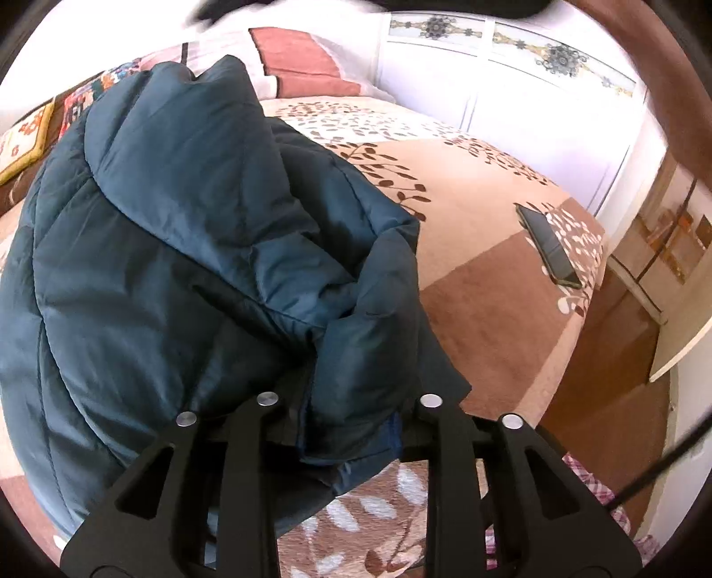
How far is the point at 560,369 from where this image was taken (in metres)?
0.200

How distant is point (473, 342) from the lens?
0.210 metres

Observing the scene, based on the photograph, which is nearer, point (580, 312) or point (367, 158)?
point (580, 312)

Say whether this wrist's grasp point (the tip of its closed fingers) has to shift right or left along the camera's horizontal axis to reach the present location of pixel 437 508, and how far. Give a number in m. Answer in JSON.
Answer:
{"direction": "right", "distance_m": 0.018}

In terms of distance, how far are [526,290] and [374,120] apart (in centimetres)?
59.7

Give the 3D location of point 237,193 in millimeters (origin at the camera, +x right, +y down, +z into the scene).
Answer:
(-45, -35, 96)

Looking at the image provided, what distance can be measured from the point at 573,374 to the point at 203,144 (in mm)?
343

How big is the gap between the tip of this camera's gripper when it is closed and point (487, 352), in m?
0.140

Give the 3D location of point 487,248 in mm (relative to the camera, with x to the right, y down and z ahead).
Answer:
(163, -42, 295)

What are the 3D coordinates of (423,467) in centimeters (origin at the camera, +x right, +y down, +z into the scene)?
(4.7, 12.0, 14.4)

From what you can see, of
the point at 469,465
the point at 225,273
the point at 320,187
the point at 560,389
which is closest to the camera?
the point at 469,465

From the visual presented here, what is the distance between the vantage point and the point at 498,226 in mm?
334

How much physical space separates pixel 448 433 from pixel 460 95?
5.614 feet

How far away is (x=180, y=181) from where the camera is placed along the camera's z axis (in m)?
0.087

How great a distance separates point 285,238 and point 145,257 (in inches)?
2.41

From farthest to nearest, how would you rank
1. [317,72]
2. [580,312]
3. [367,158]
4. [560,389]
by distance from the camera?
1. [317,72]
2. [367,158]
3. [580,312]
4. [560,389]

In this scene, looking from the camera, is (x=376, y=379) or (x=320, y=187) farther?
(x=320, y=187)

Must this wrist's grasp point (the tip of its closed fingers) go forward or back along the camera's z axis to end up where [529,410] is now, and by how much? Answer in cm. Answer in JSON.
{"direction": "forward", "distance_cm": 4.2}

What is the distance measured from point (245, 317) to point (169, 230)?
0.048m

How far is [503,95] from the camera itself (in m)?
1.003

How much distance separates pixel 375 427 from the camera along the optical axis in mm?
75

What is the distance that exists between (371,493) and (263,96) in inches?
41.48

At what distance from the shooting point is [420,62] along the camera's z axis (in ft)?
4.153

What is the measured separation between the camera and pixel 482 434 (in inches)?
2.54

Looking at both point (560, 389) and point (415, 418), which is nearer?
point (415, 418)

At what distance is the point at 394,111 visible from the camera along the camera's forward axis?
77.0cm

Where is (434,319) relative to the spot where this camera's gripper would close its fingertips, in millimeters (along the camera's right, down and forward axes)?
(70, -5, 90)
